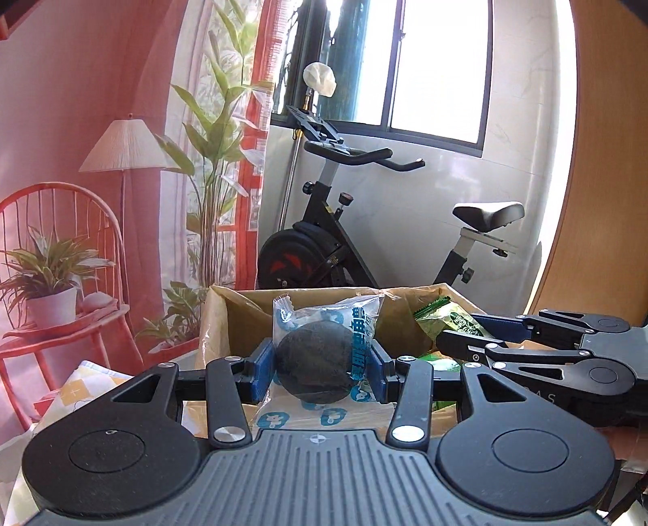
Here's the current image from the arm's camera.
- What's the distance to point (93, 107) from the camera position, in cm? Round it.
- Roughly 43 cm
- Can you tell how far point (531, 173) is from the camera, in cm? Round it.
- Roughly 89 cm
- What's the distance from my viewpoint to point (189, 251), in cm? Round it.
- Roughly 81 cm
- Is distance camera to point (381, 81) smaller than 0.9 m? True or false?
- False
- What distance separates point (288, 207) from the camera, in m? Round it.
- Roughly 1.53 m
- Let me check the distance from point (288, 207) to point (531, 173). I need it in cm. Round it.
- Roughly 115 cm
